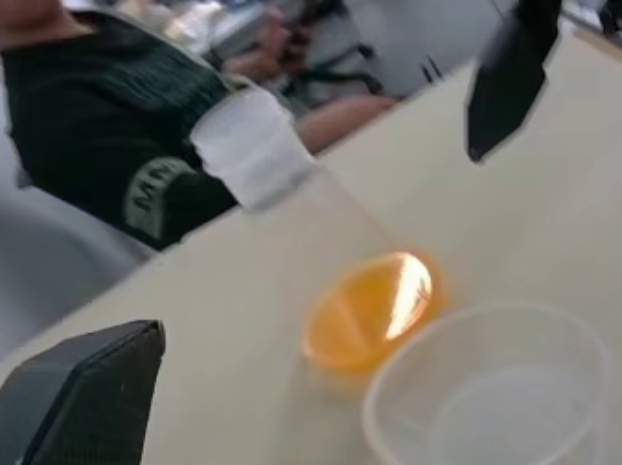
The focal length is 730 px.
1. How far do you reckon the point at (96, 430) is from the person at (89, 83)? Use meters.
0.998 m
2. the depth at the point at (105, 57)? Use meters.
1.065 m
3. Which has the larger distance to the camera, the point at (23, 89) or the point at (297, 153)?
the point at (23, 89)
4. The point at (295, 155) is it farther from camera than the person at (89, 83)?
no
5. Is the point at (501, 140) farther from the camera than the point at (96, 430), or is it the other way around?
the point at (501, 140)
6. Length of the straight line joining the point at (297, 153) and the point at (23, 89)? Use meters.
0.709 m
